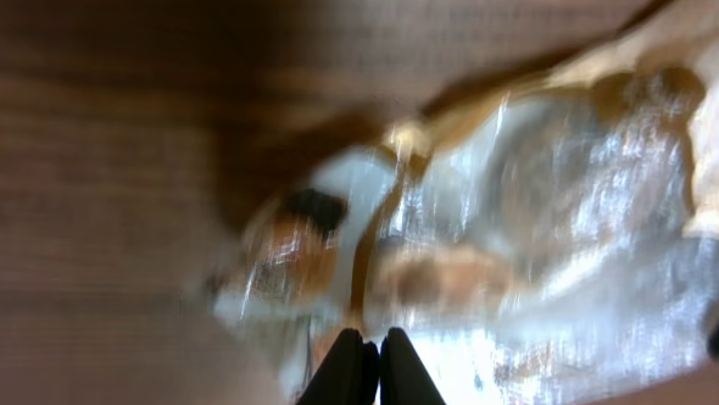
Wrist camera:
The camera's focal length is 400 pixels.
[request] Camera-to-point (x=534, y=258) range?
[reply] 134mm
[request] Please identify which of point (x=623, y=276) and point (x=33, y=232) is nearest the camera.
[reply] Point (x=33, y=232)
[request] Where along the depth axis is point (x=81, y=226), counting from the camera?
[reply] 117mm
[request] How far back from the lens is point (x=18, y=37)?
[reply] 93mm
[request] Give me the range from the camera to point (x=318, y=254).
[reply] 118mm
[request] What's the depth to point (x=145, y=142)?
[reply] 108mm
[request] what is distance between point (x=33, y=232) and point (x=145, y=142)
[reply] 46mm
